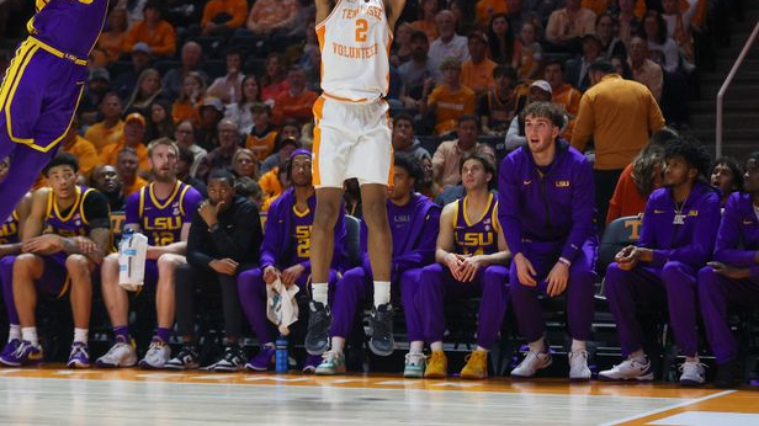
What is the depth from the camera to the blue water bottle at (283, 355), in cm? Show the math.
Edges: (281, 336), (282, 373)
Actual size across the view ≈ 24.4 cm
Size in pixels = √((282 − 281)² + (373 − 336)²) = 37 px
Focal length ≈ 1460 px
Distance = focal length × actual size / size in pixels = 1460 × 24.4 / 37 = 962.8 cm
